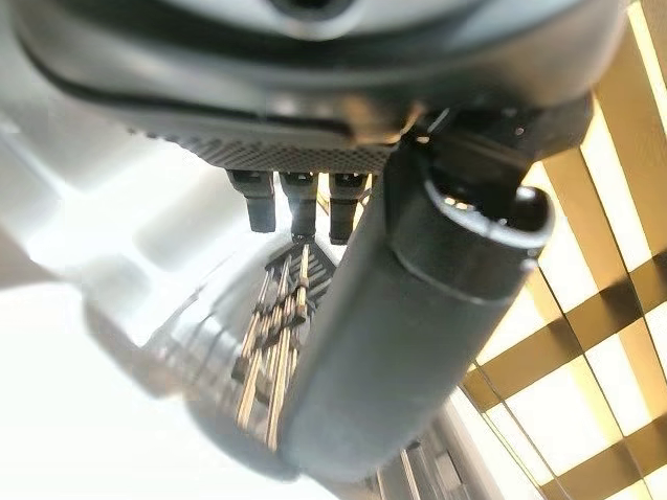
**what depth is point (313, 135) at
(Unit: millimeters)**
59 millimeters

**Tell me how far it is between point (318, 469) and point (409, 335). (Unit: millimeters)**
56 millimeters

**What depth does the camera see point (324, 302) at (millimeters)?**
76 millimeters

